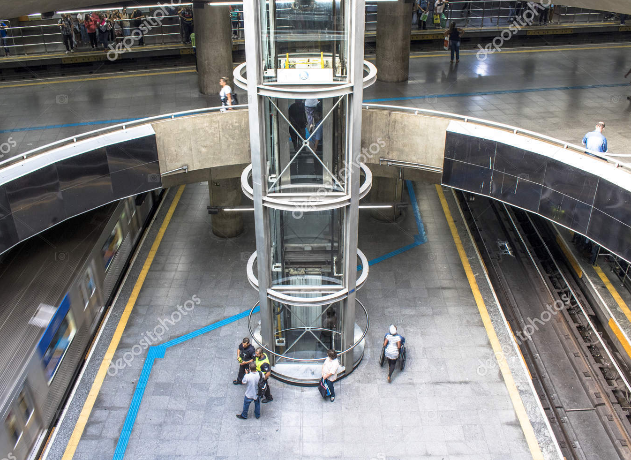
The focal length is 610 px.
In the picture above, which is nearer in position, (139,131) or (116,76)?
(139,131)

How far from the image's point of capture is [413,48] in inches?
1098

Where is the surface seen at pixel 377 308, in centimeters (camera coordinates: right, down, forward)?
(184, 236, 1838)

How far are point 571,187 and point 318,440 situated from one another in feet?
28.6

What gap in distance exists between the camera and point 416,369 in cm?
1614

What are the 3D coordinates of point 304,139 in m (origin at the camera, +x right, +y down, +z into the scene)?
(-0.23, -1.96, 13.23)

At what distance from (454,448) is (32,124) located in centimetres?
1571

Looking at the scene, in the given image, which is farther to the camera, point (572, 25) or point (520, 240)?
point (572, 25)

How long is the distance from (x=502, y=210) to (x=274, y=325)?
11971 millimetres

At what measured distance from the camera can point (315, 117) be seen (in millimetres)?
13208

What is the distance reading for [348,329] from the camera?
15.4 metres

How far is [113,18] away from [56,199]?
14.3 meters

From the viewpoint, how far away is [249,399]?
562 inches

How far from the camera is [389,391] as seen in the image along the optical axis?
15.5m

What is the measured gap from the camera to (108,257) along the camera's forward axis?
1817 cm

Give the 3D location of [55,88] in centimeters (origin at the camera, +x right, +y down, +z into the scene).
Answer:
(-964, -524, 2254)

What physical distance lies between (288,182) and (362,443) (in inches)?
244

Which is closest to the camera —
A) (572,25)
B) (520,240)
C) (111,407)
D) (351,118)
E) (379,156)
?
(351,118)

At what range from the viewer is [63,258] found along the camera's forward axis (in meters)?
15.7

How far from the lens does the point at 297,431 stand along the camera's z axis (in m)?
14.4

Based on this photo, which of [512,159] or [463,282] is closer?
[512,159]

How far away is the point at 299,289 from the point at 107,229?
6.55m

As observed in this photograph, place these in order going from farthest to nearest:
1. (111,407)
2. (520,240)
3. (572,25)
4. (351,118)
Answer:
(572,25)
(520,240)
(111,407)
(351,118)
